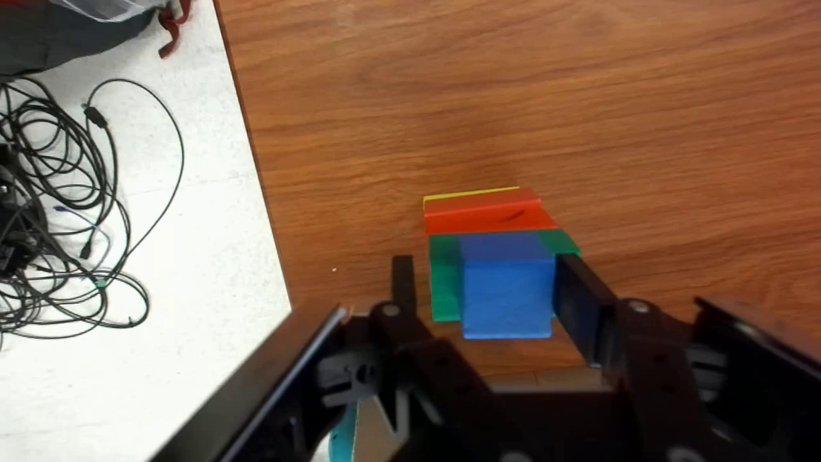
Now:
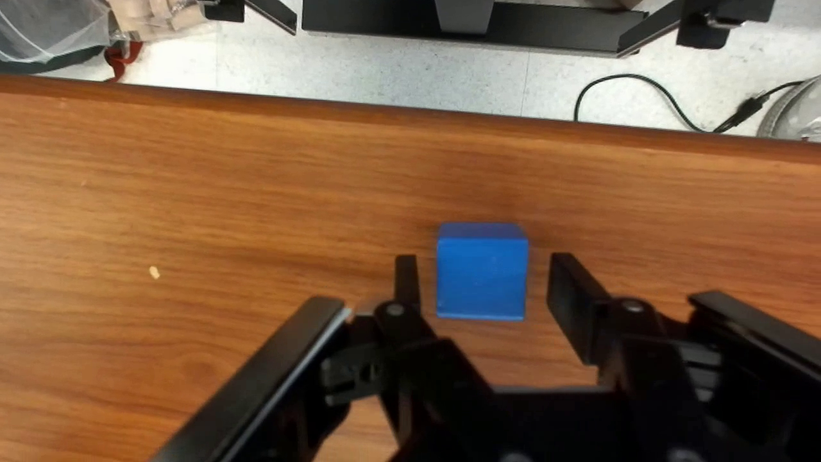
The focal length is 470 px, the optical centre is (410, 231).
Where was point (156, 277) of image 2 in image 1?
out of view
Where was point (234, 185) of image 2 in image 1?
out of view
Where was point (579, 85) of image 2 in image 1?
out of view
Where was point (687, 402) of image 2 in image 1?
on the gripper
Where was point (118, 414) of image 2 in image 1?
[521, 115]
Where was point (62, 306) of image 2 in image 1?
[467, 28]
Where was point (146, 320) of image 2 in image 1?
[541, 17]
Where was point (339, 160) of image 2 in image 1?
out of view
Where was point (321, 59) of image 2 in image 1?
out of view
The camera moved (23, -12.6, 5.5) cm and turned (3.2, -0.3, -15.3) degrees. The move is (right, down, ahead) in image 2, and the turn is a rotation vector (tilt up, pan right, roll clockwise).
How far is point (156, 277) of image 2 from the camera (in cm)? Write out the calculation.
In image 1: out of view, so can't triangulate
Depth ≈ 21.7 cm
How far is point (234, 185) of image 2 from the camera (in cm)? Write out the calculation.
In image 1: out of view, so can't triangulate
Depth ≈ 20.3 cm
